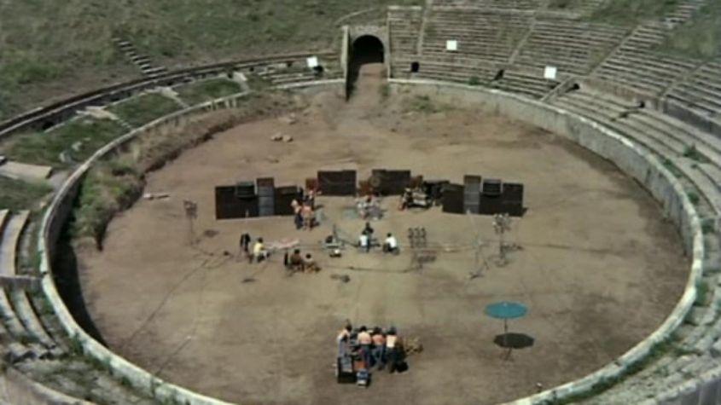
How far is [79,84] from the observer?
45.8 metres

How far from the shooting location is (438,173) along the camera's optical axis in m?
37.5

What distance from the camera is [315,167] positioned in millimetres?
38750

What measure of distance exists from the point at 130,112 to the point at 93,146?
15.0 ft

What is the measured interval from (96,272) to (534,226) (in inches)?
564

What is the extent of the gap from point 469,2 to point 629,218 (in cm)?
2516

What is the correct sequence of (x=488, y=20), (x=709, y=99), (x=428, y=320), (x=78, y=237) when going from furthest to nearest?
1. (x=488, y=20)
2. (x=709, y=99)
3. (x=78, y=237)
4. (x=428, y=320)

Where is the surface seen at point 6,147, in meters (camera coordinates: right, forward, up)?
(-13.96, 37.50, 2.15)

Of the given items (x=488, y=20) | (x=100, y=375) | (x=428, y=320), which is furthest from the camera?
(x=488, y=20)

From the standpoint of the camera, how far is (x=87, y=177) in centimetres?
3562

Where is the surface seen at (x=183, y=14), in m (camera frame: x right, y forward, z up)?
(-10.16, 54.44, 10.79)

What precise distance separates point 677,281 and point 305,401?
12.1 m

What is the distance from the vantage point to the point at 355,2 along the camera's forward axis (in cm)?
5638

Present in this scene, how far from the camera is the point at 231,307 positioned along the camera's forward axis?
88.3 ft

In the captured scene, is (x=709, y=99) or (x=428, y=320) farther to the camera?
(x=709, y=99)

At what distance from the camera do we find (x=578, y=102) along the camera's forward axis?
1711 inches

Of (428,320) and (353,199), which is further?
(353,199)

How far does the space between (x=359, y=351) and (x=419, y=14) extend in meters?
34.3

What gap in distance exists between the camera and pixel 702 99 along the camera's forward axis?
3850cm

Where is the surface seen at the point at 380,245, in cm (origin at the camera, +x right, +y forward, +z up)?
(67, 3094, -139)

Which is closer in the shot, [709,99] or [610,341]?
[610,341]

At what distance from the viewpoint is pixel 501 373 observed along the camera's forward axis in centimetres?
2308

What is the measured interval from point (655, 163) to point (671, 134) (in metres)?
3.21
